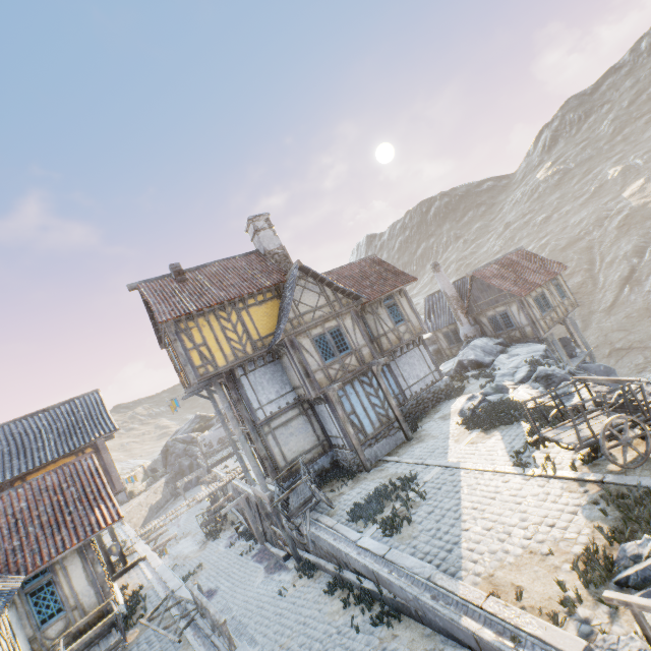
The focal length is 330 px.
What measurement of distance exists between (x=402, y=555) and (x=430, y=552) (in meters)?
0.71

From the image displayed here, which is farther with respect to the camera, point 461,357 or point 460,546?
point 461,357

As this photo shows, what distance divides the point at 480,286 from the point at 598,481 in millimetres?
18301

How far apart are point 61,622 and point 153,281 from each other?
45.2ft

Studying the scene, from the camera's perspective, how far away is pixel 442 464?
38.3ft

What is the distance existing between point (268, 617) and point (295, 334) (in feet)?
35.3

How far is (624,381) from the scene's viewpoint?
785cm

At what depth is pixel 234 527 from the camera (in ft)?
79.6

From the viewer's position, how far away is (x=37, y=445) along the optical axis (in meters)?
17.1

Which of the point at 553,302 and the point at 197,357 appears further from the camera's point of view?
the point at 553,302

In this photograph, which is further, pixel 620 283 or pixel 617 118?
pixel 617 118

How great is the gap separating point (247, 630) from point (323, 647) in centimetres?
522

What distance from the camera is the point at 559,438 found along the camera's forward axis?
26.7 feet

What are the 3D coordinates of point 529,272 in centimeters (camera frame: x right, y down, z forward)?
(1518, -398, 2423)

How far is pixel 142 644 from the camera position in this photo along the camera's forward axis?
33.3 ft

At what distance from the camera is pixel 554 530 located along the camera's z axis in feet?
22.4

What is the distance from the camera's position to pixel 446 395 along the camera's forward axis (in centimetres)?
1889

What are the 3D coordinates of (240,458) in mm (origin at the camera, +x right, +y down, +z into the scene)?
(-4558, 7124, 17469)

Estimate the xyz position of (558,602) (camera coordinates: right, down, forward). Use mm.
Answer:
(3807, 4521, 5309)

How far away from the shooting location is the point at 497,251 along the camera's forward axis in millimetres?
76688

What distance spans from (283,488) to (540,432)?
10.4m

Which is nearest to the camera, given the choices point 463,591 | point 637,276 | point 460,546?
point 463,591

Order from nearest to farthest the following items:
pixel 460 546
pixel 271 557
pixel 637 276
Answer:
pixel 460 546
pixel 271 557
pixel 637 276
